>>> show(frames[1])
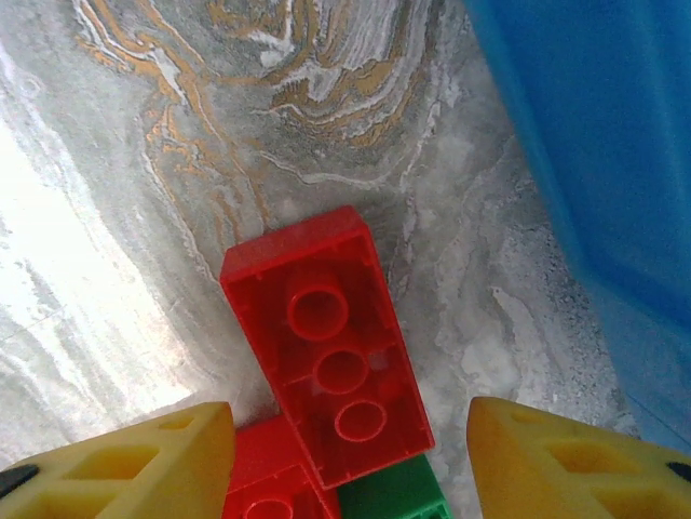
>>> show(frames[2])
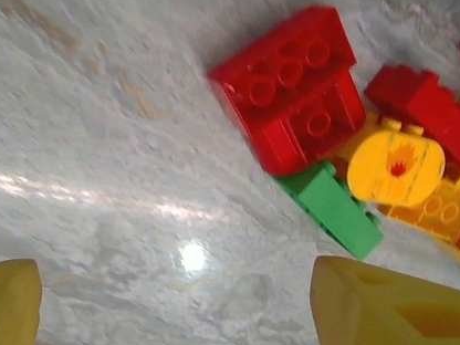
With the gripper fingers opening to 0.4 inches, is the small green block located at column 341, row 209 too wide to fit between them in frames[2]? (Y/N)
Y.
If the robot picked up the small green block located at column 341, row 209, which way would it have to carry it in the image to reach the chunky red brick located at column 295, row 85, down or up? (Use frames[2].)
Up.
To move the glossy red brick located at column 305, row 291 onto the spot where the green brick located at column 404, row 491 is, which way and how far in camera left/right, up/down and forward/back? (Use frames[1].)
1.0 inches right, 2.4 inches down and 1.3 inches forward.
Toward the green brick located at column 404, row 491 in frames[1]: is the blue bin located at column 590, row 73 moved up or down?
Down.
